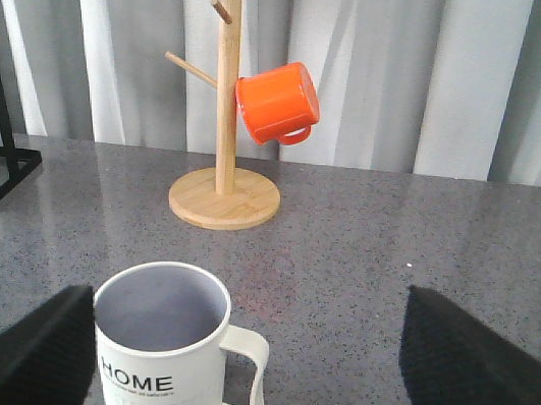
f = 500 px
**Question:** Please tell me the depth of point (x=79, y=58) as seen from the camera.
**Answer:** 68.8 cm.

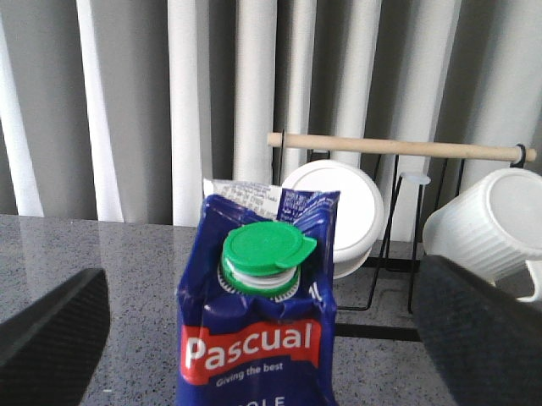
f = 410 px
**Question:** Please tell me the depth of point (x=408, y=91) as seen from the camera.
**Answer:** 51.4 cm.

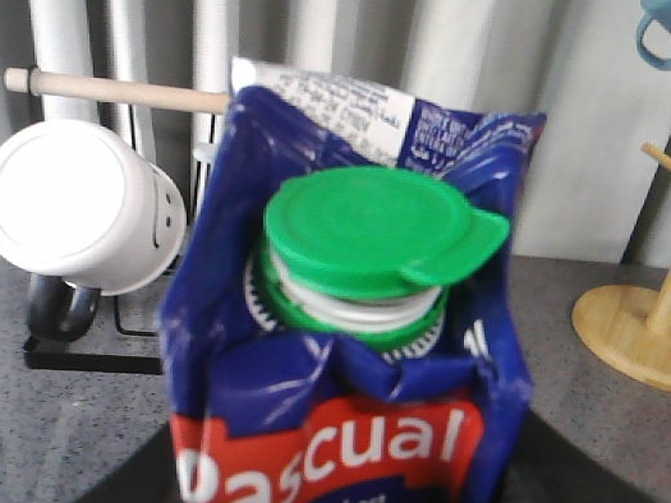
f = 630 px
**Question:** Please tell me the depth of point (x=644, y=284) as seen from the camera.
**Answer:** 57.9 cm.

